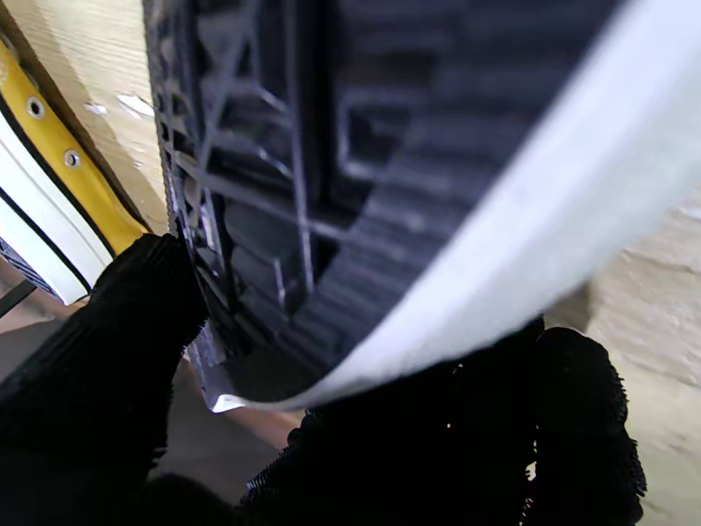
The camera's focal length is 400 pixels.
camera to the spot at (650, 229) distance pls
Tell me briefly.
The spot at (650, 229) has a depth from the camera of 85 mm.
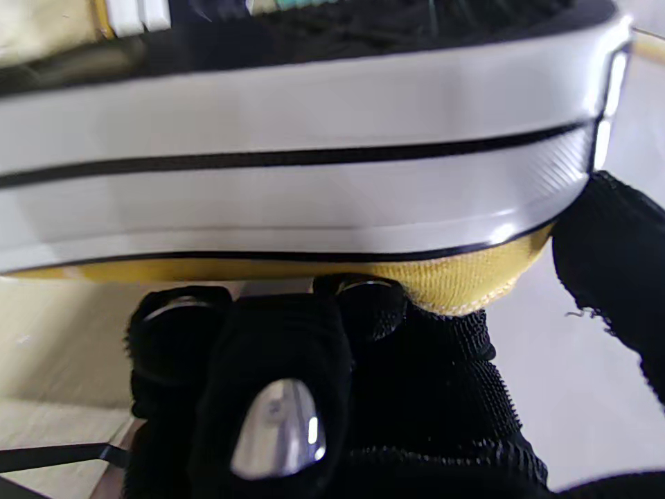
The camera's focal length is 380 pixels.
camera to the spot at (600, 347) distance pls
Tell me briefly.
The spot at (600, 347) has a depth from the camera of 501 mm.
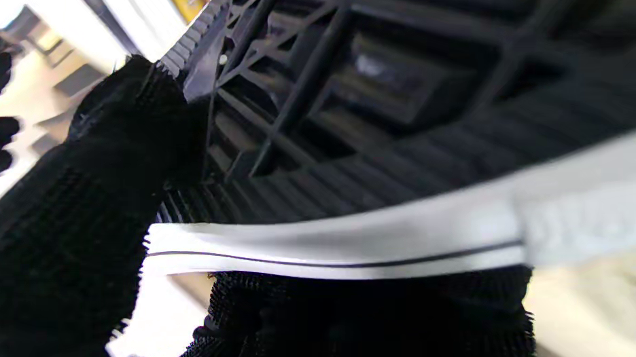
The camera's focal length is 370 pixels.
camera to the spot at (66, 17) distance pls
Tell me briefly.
The spot at (66, 17) has a depth from the camera of 592 mm.
